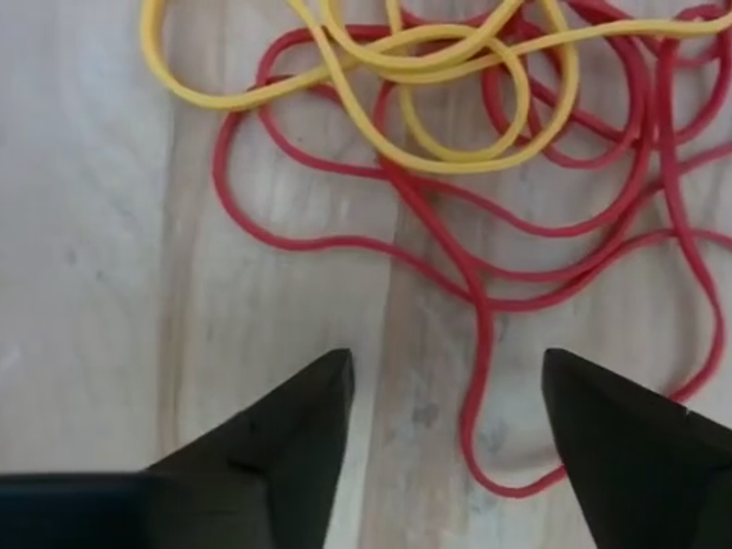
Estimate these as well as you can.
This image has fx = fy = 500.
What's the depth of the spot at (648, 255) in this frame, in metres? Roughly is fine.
The spot at (648, 255) sits about 0.11 m away.
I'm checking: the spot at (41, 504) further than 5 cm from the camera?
nope
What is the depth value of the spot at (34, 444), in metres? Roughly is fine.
0.11 m from the camera.
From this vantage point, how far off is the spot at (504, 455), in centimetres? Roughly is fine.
It's roughly 11 cm from the lens.
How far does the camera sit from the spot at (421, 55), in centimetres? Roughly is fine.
10 cm from the camera.
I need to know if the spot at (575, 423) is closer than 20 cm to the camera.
yep
